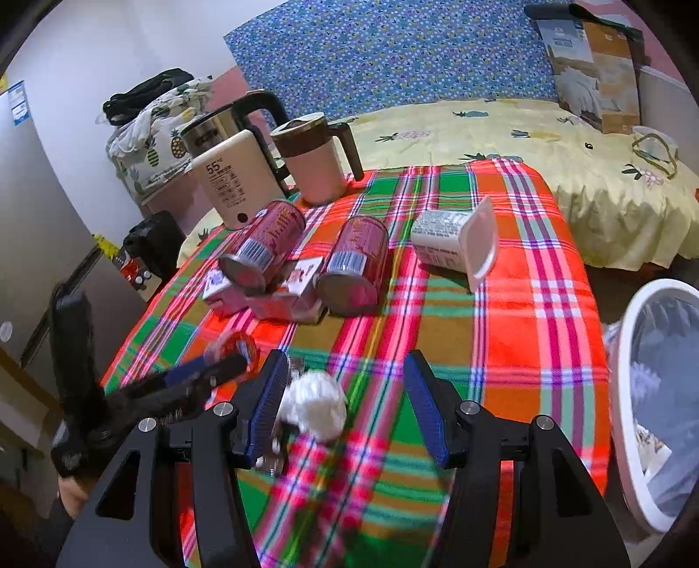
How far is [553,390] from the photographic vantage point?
0.411ft

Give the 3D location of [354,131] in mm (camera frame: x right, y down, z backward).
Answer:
(59, -679, -1012)

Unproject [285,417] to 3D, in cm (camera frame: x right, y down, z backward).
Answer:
(-3.7, 8.4, -16.2)

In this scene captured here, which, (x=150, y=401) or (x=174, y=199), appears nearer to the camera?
(x=150, y=401)

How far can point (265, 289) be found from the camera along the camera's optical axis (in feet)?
0.762

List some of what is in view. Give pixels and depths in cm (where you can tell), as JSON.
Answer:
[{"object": "crumpled white paper ball", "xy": [315, 408], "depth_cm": 15.0}, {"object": "white-rimmed bin", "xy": [625, 393]}, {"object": "red wrapper", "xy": [236, 345], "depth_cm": 21.7}]

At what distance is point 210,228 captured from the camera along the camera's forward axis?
73.6cm

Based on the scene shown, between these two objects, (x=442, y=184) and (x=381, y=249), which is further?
(x=442, y=184)

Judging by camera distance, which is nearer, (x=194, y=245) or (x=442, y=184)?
(x=442, y=184)

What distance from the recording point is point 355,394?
0.584ft

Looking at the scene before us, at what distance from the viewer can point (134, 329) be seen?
13.77 inches

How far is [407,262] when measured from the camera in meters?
0.252

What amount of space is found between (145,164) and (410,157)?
108.0 cm

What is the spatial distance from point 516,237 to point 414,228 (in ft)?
0.375

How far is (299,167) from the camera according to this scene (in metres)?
0.367

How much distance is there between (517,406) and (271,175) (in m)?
0.484

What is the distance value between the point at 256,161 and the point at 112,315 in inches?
26.31

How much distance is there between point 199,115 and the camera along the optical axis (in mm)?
928
